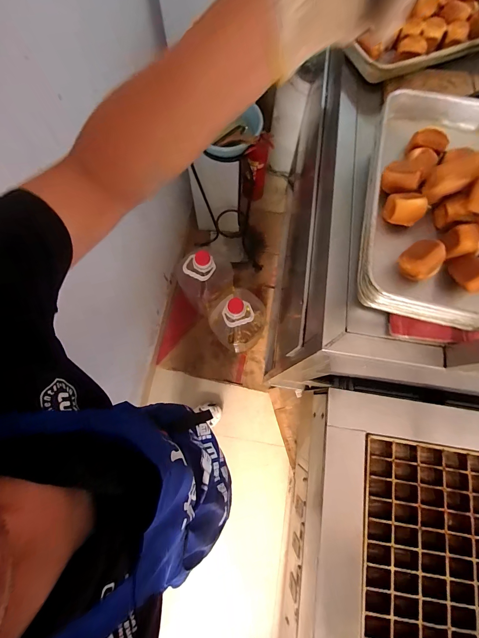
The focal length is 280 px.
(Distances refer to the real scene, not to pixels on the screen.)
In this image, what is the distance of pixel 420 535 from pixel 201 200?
1.559m

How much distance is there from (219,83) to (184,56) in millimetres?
32

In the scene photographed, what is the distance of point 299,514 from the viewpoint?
3.678 feet

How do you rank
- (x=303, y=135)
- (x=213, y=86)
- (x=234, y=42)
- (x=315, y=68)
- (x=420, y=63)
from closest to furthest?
(x=234, y=42) < (x=213, y=86) < (x=420, y=63) < (x=315, y=68) < (x=303, y=135)

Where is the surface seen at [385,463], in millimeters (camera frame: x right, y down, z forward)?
(380, 377, 739)

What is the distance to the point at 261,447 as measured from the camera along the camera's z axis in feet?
4.602

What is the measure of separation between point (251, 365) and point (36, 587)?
133.6 cm

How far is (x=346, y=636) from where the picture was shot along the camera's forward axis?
63.2 cm

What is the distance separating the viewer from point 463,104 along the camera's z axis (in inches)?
19.74

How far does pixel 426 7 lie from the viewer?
24.42 inches

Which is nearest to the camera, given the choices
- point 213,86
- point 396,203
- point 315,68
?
point 213,86

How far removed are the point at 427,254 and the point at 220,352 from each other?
1.148m

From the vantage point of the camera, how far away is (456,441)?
740 mm

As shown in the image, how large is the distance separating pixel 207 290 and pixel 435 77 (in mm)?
980

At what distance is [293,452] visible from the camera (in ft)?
4.584

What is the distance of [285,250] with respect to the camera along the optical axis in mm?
1607

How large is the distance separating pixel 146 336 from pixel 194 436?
26.80 inches

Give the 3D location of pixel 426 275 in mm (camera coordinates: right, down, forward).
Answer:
(283, -66, 427)

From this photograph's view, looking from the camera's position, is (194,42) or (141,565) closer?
(194,42)

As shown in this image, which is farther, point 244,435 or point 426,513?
point 244,435

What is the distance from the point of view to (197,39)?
0.691ft

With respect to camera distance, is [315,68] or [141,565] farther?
[315,68]

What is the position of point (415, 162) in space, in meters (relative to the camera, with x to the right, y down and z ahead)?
(0.293, -0.261, 0.471)
